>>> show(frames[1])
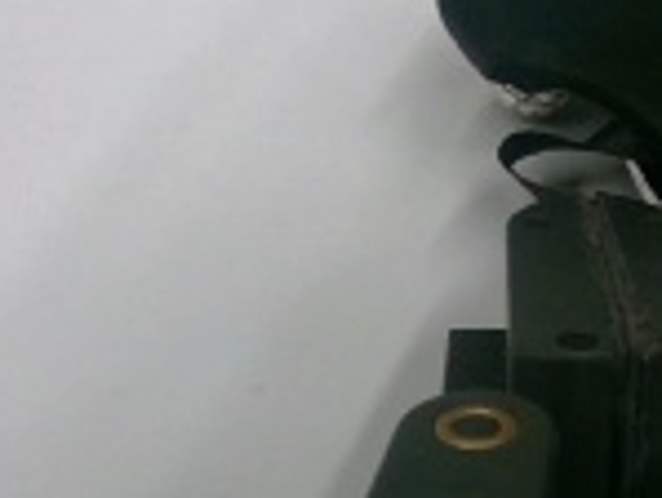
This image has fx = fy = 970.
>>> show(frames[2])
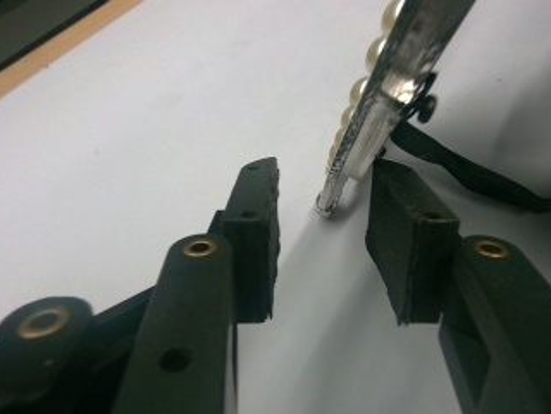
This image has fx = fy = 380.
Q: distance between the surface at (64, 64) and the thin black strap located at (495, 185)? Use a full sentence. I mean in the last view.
The thin black strap located at (495, 185) lies at a distance from the surface at (64, 64) of about 31.3 centimetres.
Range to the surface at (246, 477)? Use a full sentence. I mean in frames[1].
Along the camera's viewing axis, the surface at (246, 477) is 14.4 centimetres out.
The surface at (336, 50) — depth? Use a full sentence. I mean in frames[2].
The distance from the camera to the surface at (336, 50) is 23.1 centimetres.
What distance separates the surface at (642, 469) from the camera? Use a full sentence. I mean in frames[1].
The distance from the camera to the surface at (642, 469) is 7.9 centimetres.
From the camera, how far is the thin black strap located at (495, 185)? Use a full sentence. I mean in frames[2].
In camera coordinates, the thin black strap located at (495, 185) has a depth of 14.7 centimetres.
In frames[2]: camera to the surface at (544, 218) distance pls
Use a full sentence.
From where the picture was taken, the surface at (544, 218) is about 13.4 centimetres away.
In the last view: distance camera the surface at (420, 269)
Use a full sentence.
The distance between the lens and the surface at (420, 269) is 8.0 centimetres.
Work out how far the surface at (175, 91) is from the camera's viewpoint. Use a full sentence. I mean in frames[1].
In camera coordinates, the surface at (175, 91) has a depth of 17.5 centimetres.
